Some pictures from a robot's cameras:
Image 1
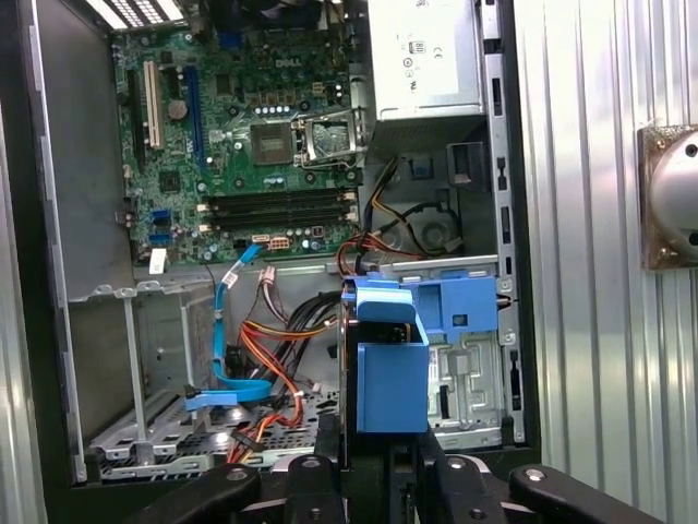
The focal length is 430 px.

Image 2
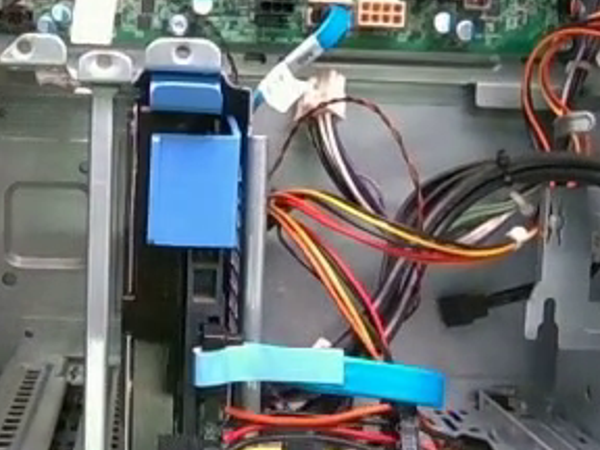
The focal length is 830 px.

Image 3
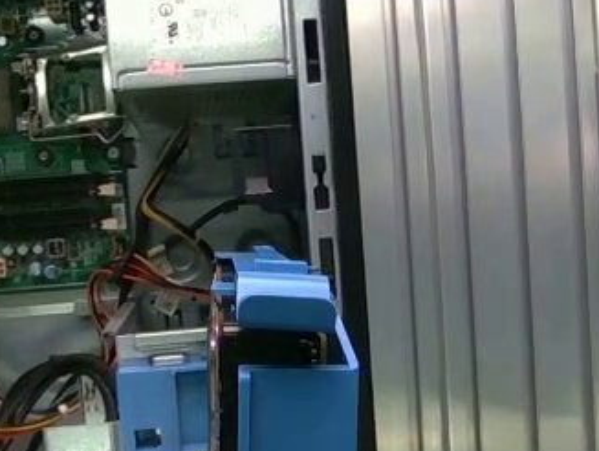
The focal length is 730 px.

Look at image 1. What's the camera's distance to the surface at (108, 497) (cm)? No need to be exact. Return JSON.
{"result_cm": 30}
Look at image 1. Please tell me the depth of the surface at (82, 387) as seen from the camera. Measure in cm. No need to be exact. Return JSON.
{"result_cm": 33}
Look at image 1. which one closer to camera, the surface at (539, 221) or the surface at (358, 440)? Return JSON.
{"result": "surface at (358, 440)"}
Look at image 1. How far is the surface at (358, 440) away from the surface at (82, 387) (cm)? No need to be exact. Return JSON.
{"result_cm": 30}
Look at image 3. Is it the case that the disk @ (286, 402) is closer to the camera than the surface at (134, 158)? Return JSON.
{"result": true}
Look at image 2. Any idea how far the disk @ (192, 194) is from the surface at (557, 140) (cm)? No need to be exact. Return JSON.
{"result_cm": 20}
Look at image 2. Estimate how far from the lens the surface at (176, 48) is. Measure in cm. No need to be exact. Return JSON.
{"result_cm": 19}
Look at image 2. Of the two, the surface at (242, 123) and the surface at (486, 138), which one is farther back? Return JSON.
{"result": "surface at (486, 138)"}
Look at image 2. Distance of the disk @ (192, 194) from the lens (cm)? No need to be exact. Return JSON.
{"result_cm": 19}
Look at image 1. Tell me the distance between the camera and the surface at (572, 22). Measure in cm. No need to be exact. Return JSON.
{"result_cm": 47}
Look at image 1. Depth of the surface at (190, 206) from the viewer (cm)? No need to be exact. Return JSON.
{"result_cm": 45}
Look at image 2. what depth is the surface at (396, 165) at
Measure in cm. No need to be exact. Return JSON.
{"result_cm": 36}
